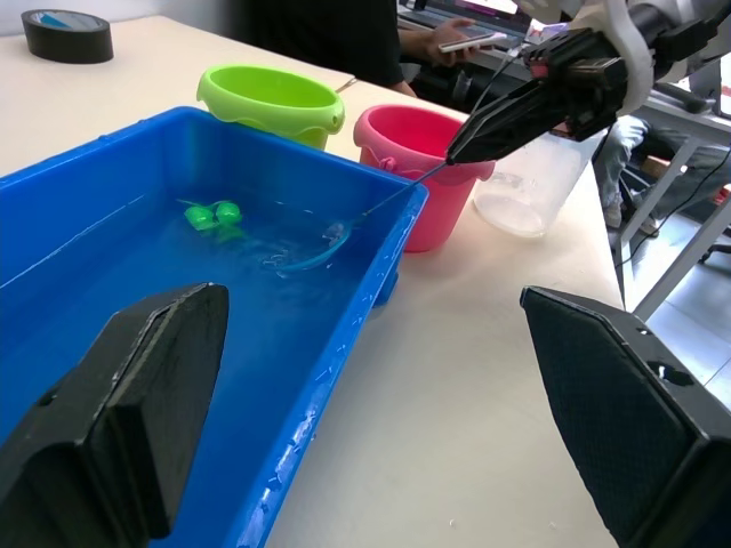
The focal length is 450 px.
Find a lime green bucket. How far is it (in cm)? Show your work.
Location: (311, 117)
Endpoints: (200, 80), (342, 122)
Size in the image = sqrt((342 - 200)**2 + (122 - 80)**2) = 148 px
Real size ~ 10.8 cm
Depth = focal length * real size / size in the image = 450 * 10.8 / 148 = 32.8 cm
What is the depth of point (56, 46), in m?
0.56
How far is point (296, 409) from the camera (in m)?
0.16
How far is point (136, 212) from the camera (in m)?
0.31
